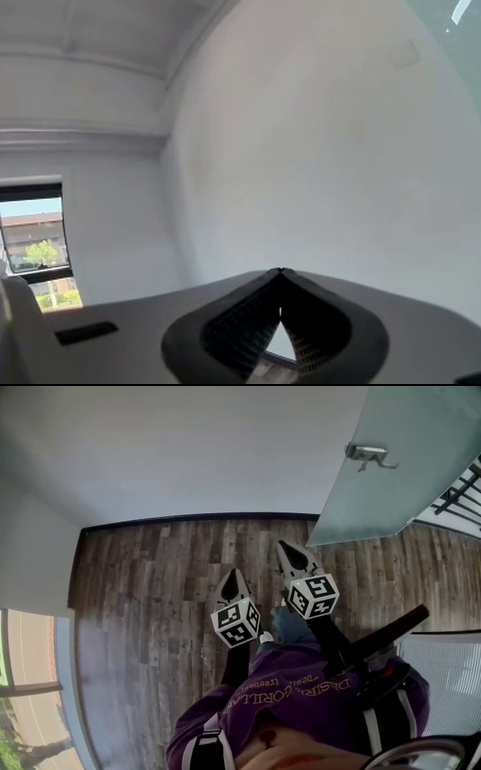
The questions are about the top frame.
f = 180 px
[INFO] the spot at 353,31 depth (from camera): 47.8 cm
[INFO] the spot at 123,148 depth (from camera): 184.3 cm
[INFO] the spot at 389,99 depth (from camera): 44.4 cm
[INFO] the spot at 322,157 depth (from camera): 66.1 cm
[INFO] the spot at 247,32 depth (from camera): 91.1 cm
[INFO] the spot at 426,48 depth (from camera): 31.1 cm
